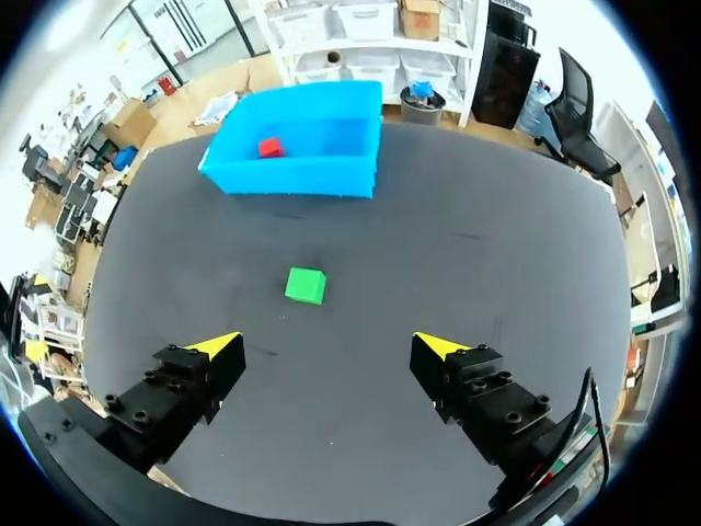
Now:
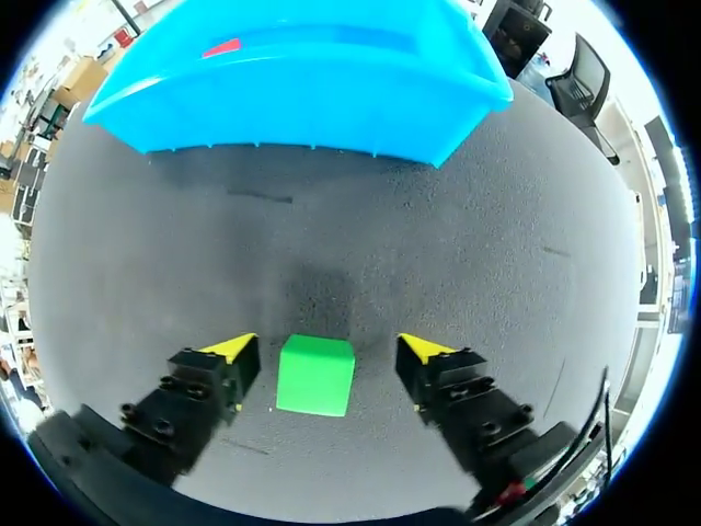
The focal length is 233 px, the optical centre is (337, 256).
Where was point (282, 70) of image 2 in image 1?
[298, 167]
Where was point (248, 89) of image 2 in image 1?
[287, 172]
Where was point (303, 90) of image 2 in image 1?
[307, 173]
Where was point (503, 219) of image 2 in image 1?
[412, 219]
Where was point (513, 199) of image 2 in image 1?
[422, 209]
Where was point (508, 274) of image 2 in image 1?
[416, 247]
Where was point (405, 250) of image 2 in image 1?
[354, 236]
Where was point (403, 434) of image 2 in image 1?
[356, 336]
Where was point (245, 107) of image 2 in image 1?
[287, 178]
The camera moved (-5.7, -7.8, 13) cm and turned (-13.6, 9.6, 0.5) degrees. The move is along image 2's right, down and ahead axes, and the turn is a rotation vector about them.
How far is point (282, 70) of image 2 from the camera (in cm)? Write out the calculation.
Same point in image 1: (298, 167)
Lens distortion: too large to triangulate
Depth ~ 6.0 cm
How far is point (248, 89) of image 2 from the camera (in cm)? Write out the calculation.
Same point in image 1: (287, 172)
Lens distortion: too large to triangulate
Depth ~ 7.0 cm
